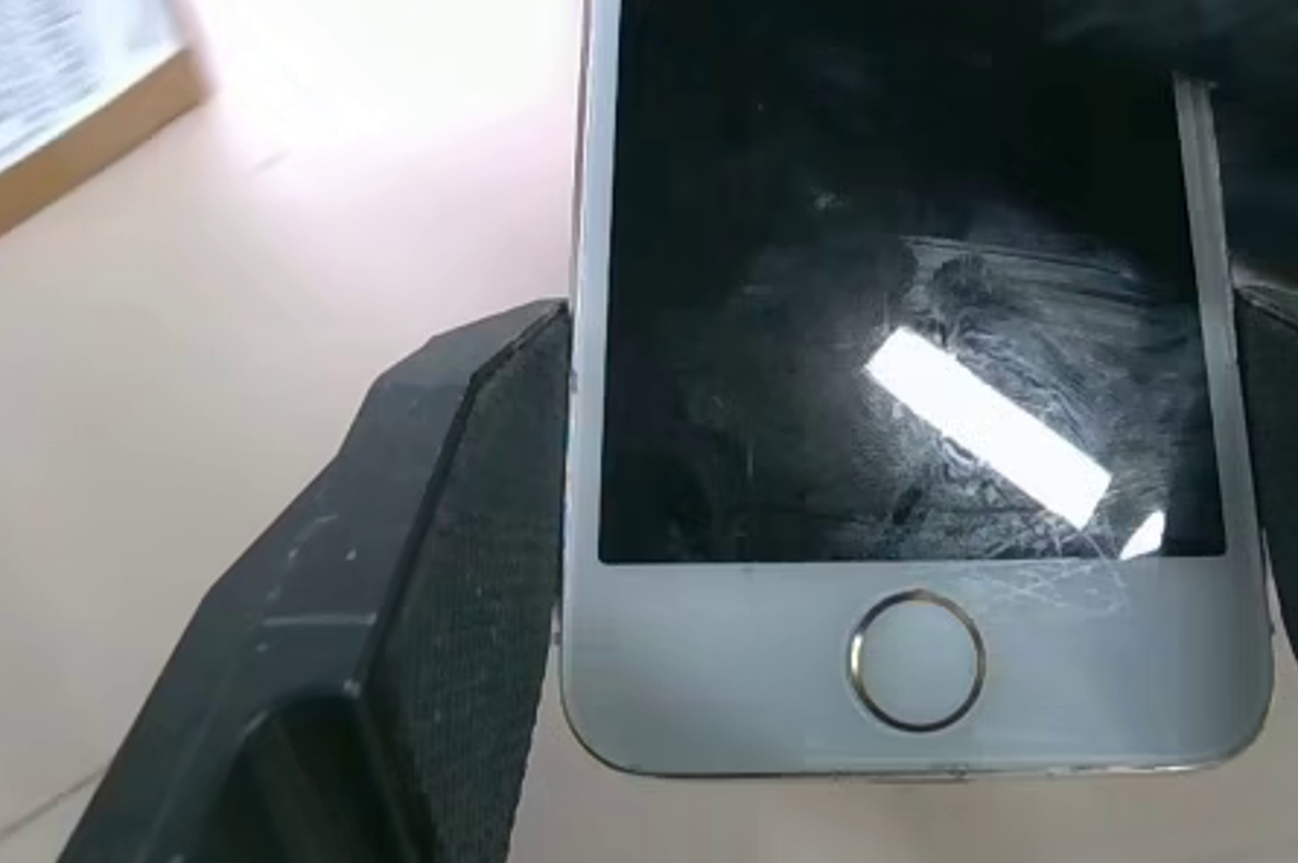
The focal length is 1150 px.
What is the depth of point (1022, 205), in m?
0.101
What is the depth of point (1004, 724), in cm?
8.7
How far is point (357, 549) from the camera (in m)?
0.062
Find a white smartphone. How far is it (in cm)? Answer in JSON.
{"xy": [911, 491], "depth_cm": 9.3}
